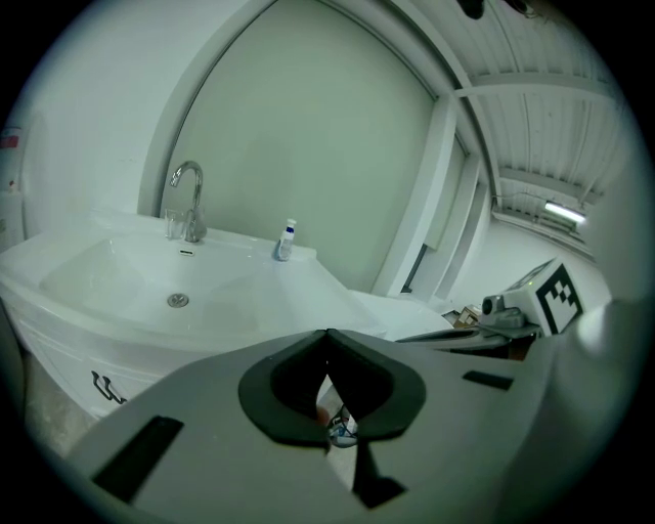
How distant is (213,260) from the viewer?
0.408 metres

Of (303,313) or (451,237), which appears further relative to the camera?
(451,237)

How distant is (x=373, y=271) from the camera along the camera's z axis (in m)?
1.206

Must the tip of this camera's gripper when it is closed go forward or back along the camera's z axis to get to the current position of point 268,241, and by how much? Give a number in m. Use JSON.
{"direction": "forward", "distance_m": 0.506}

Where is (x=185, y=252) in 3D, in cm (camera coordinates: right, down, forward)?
(-42.1, -1.9, 37.5)

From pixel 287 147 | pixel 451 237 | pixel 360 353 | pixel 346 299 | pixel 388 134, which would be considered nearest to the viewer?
pixel 360 353

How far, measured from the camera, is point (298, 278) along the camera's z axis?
0.488 meters

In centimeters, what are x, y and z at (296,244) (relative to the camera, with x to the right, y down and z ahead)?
(-15.3, -7.9, 82.3)

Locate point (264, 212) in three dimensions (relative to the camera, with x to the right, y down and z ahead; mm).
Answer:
(-283, -219, 685)

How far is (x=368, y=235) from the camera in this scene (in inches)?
41.00

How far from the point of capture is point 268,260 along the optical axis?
557mm

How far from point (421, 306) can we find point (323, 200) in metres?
1.276

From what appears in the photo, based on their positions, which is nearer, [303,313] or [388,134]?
[303,313]

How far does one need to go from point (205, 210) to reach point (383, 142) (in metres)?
1.066

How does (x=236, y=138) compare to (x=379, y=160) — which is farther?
(x=379, y=160)

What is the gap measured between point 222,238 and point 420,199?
128.0 centimetres

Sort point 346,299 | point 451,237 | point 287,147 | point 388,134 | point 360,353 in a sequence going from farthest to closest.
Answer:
point 451,237, point 388,134, point 287,147, point 346,299, point 360,353

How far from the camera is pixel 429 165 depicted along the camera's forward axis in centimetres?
96.5

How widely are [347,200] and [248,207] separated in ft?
1.765

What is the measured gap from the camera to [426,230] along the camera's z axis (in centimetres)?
110.0

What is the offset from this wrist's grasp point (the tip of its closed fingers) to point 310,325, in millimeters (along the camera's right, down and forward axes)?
(-35, 77, 174)

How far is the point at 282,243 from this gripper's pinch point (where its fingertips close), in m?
0.489

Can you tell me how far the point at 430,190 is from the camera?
0.966 m

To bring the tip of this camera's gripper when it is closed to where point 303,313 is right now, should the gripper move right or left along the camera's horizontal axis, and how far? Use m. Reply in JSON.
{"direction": "left", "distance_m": 0.054}

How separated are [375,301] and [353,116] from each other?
119.5cm

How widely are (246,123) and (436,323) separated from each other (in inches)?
71.33

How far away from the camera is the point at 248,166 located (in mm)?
574
